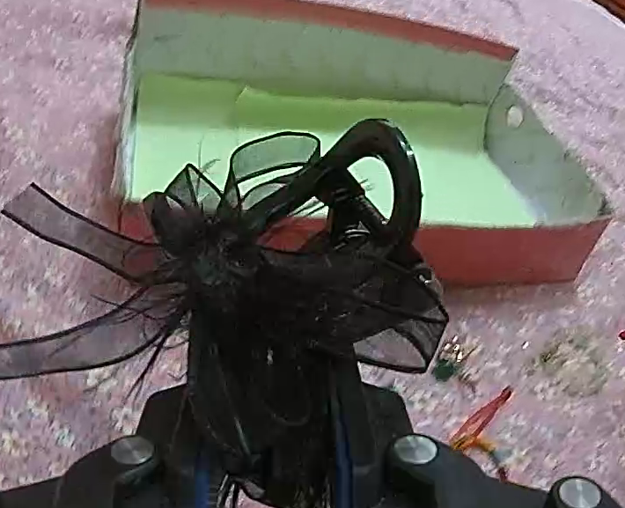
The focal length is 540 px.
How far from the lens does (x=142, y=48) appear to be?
28.9cm

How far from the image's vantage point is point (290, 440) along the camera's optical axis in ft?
0.29

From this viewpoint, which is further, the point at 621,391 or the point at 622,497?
the point at 621,391

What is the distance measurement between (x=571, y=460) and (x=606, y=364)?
0.07 m

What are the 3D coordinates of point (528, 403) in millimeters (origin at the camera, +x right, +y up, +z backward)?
(99, -69, -228)

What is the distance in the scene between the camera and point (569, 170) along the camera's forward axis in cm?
31.9

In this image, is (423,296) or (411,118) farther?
(411,118)

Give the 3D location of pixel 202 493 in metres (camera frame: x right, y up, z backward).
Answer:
(-0.016, -0.036, -0.074)

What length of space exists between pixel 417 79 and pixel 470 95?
0.05 m

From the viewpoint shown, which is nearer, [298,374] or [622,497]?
[298,374]

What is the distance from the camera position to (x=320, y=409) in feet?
0.31

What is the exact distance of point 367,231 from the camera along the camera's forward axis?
11.2 centimetres

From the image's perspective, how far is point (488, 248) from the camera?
24.8 centimetres

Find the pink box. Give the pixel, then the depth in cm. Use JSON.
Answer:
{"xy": [509, 252], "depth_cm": 25.4}

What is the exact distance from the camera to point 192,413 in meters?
0.09

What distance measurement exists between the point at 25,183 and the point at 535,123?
12.56 inches

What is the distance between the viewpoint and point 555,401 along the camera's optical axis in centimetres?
23.1

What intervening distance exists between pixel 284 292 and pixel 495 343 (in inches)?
7.06

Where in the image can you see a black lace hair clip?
(280,252)
